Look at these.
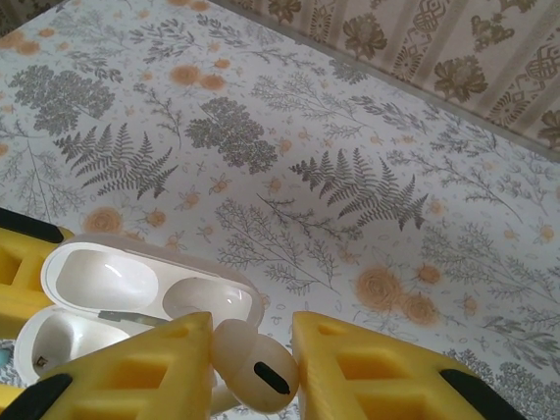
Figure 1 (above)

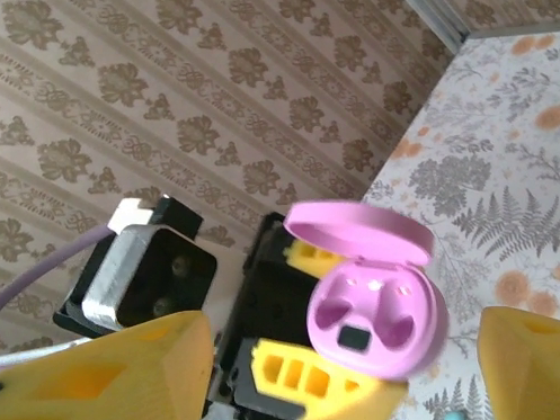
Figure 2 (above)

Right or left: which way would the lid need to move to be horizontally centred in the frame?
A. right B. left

B

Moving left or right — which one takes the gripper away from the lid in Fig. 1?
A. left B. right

B

